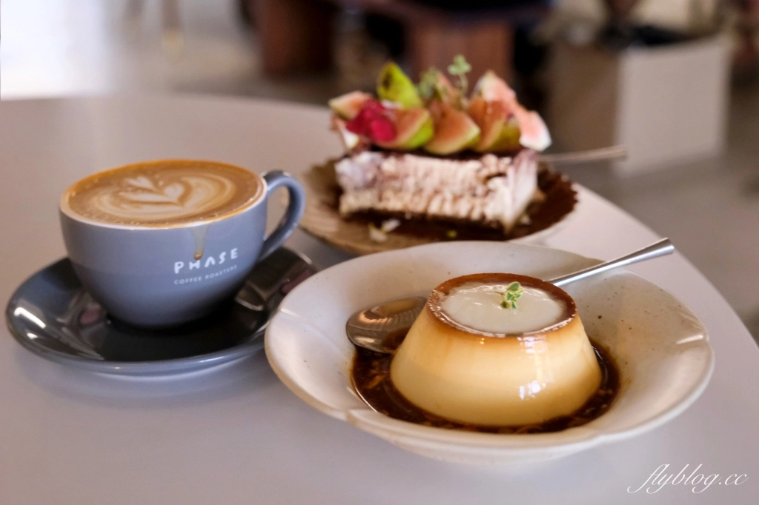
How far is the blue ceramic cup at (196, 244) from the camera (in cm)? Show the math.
Edge pixels: (59, 215), (303, 215)
Actual span ~ 12.0 cm
Apparent span = 303 - 59 = 244 px
Focal length ~ 930 px
Depth = focal length * actual span / apparent span = 930 * 12.0 / 244 = 45.7 cm
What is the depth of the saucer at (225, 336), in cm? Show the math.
Edge pixels: (17, 288), (316, 271)
Actual span ~ 15.0 cm
Apparent span = sqrt((316 - 17)**2 + (288 - 271)**2) = 299 px
Depth = focal length * actual span / apparent span = 930 * 15.0 / 299 = 46.7 cm
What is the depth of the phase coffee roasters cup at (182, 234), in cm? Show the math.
Edge pixels: (59, 212), (303, 212)
Actual span ~ 12.0 cm
Apparent span = 303 - 59 = 244 px
Depth = focal length * actual span / apparent span = 930 * 12.0 / 244 = 45.7 cm
